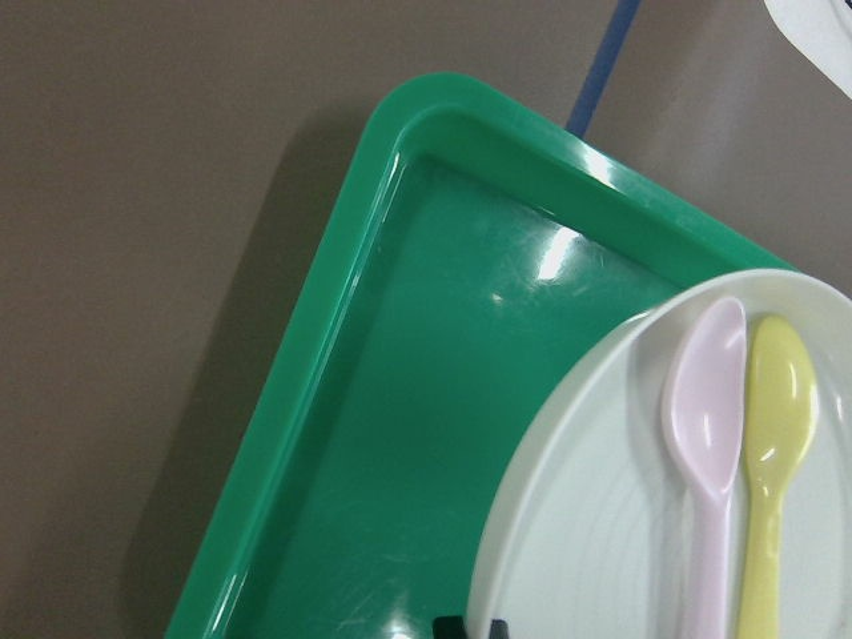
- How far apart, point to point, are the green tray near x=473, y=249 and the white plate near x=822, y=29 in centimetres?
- 24.5 cm
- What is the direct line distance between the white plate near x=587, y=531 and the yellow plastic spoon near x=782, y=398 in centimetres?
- 8.2 cm
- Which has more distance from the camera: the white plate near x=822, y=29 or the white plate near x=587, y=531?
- The white plate near x=822, y=29
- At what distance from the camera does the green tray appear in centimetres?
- 26.2 cm
